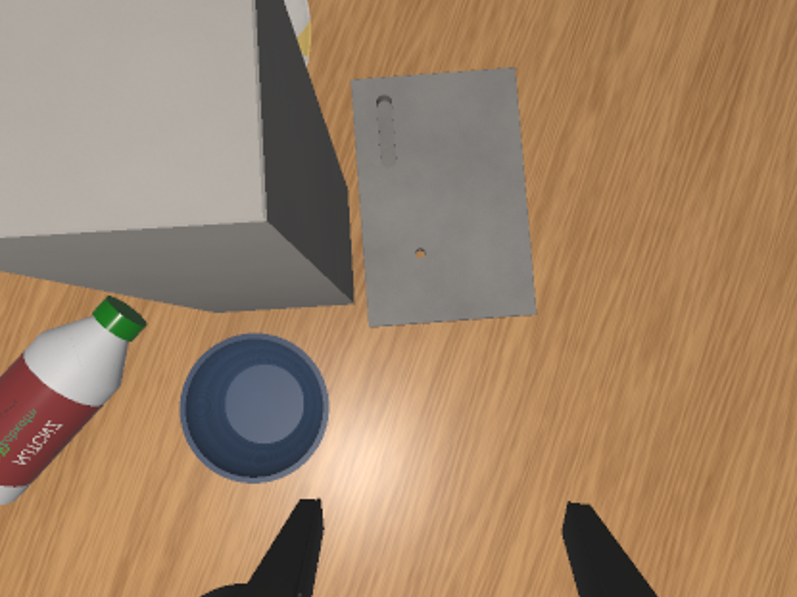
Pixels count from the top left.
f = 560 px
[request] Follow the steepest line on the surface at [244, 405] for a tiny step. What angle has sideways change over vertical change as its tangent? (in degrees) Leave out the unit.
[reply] 90
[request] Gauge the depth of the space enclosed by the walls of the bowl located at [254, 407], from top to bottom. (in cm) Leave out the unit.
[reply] 2.6
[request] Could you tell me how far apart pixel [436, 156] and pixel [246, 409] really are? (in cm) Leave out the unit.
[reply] 21.7
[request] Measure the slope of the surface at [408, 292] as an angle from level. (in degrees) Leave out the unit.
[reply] 0
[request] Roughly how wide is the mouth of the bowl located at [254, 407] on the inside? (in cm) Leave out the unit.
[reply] 8.8
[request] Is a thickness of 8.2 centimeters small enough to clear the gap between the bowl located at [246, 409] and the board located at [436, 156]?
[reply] No.
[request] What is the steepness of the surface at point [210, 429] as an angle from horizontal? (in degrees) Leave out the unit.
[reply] 53
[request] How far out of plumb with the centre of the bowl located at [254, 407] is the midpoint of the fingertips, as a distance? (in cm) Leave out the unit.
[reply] 10.4
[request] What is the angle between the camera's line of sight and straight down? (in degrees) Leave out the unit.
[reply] 5
